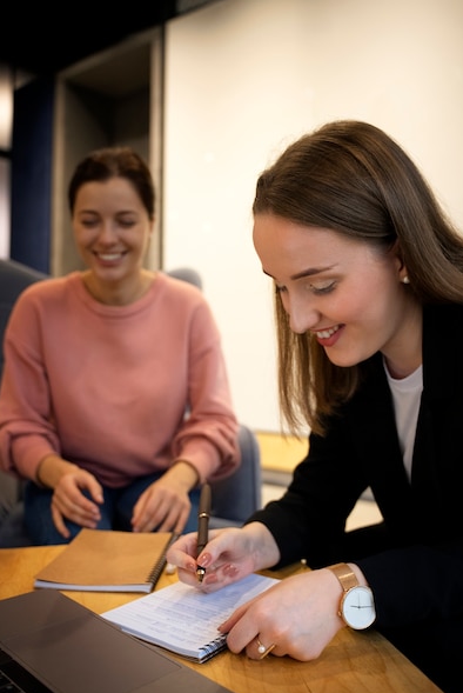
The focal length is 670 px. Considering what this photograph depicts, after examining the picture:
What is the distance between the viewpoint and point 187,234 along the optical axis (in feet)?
9.84

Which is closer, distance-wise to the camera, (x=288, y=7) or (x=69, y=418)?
(x=69, y=418)

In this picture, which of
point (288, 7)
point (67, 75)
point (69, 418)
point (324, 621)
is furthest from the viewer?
point (67, 75)

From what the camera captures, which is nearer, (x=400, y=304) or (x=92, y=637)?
(x=92, y=637)

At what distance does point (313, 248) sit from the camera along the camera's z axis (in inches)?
34.2

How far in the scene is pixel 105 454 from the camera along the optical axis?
5.21 ft

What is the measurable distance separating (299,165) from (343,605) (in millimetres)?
559

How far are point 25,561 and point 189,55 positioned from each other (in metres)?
2.53

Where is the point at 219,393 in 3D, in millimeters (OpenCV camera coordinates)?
(-30, 114, 1628)

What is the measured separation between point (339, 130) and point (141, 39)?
2.51 meters

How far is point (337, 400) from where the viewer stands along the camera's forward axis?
110 centimetres

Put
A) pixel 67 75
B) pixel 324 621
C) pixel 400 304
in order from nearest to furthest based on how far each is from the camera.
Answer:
1. pixel 324 621
2. pixel 400 304
3. pixel 67 75

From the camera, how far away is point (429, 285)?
2.97ft

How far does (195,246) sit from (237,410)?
75 cm

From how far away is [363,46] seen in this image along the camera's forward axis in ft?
7.77

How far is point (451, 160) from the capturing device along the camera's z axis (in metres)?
2.15

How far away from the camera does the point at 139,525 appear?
4.33 feet

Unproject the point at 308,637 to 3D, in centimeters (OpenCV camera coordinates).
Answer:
(8, 30, 69)

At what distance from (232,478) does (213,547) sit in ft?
2.63

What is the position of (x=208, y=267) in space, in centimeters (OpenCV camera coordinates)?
(-10, -35, 293)

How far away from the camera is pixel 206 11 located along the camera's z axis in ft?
9.49

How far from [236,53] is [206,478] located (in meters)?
2.00
